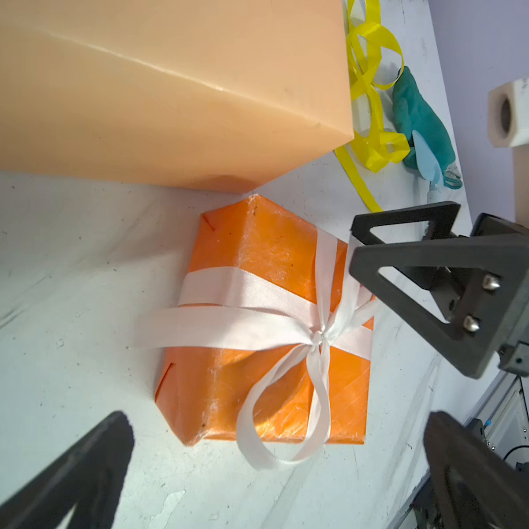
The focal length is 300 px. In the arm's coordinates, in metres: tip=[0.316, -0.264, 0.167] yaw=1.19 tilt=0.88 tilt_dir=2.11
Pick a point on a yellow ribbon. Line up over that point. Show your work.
Yellow ribbon: at (382, 147)
Spot straight below the gripper: (190, 383)
Gap right in the image ≈ 0.257 m
Gap up in the image ≈ 0.242 m
Image right, in the arm's axes = (cos(yaw), sin(yaw)) = (cos(1.19), sin(1.19)) = (0.372, 0.928)
Image up, in the arm's axes = (-sin(yaw), cos(yaw)) = (-0.928, 0.372)
Move = gap right × image right + gap up × image up = 0.257 × (0.372, 0.928) + 0.242 × (-0.928, 0.372) = (-0.129, 0.329) m
Target = tip + move = (0.316, -0.264) + (-0.129, 0.329) = (0.187, 0.065) m
Length of the move = √((-0.129)² + 0.329²) = 0.353 m
Lined up already (within 0.02 m)? 0.353 ≥ 0.02, so no
